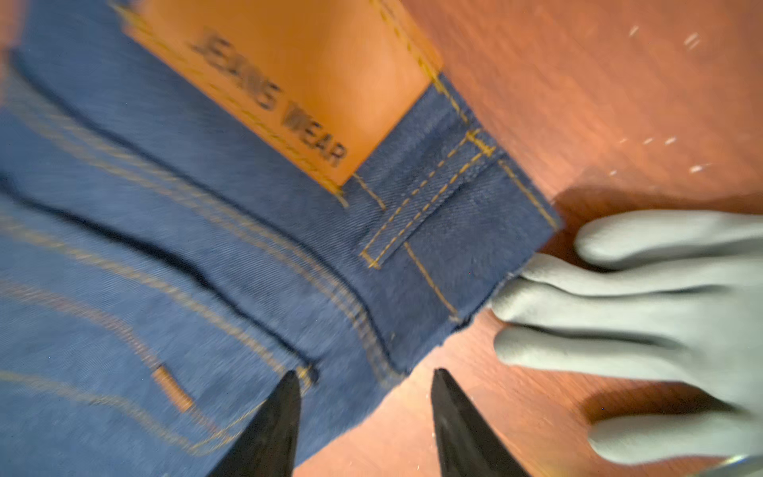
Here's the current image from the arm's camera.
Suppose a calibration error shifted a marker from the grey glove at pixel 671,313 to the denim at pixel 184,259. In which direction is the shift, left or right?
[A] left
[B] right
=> [A] left
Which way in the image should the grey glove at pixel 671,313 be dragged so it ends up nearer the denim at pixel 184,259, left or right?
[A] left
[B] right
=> [A] left
